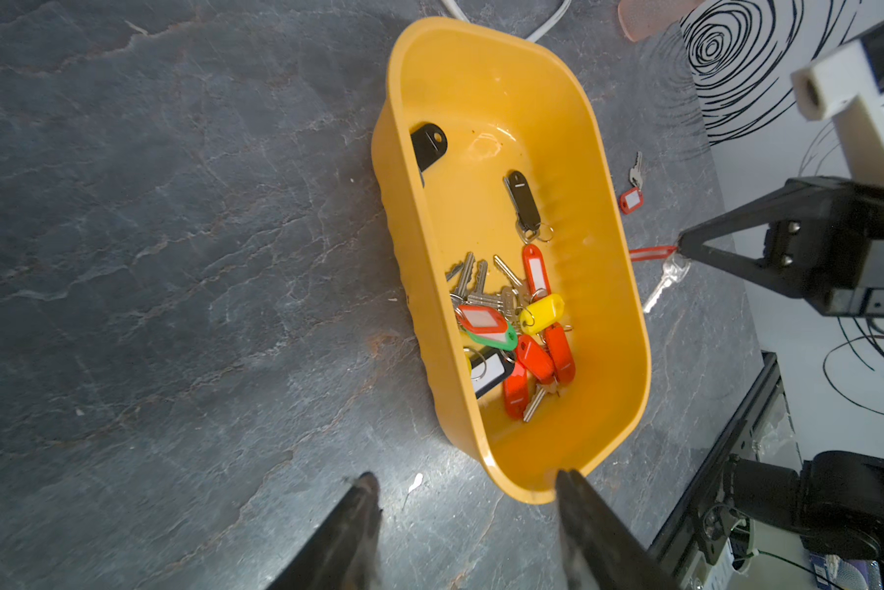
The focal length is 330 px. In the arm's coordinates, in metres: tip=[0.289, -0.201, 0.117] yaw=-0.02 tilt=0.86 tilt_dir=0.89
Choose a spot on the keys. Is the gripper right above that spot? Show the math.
Keys: pixel (480, 290)
Where the gripper would land: (354, 424)
Error right in the picture ≈ 0.082 m
Error up in the picture ≈ 0.079 m
Picture right, in the arm's axes = (cos(yaw), sin(yaw)) = (cos(-0.02), sin(-0.02)) = (1.000, -0.020)
Picture up, in the arm's axes = (-sin(yaw), cos(yaw)) = (0.020, 1.000)
Move = error right * picture right + error up * picture up = 0.082 * (1.000, -0.020) + 0.079 * (0.020, 1.000) = (0.084, 0.077) m
Target = tip + move = (0.289, -0.201) + (0.084, 0.077) = (0.373, -0.124) m
Length of the move = sqrt(0.084^2 + 0.077^2) = 0.114 m
Lined up (within 0.02 m)? 0.114 >= 0.02, so no
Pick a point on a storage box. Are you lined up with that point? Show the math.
Storage box: pixel (571, 153)
Where the gripper would land: (354, 424)
Error right in the picture ≈ 0.140 m
Error up in the picture ≈ 0.180 m
Picture right, in the arm's axes = (cos(yaw), sin(yaw)) = (cos(-0.02), sin(-0.02)) = (1.000, -0.020)
Picture up, in the arm's axes = (-sin(yaw), cos(yaw)) = (0.020, 1.000)
Move = error right * picture right + error up * picture up = 0.140 * (1.000, -0.020) + 0.180 * (0.020, 1.000) = (0.144, 0.177) m
Target = tip + move = (0.289, -0.201) + (0.144, 0.177) = (0.433, -0.024) m
Length of the move = sqrt(0.144^2 + 0.177^2) = 0.228 m
Lined up (within 0.02 m)? 0.228 >= 0.02, so no
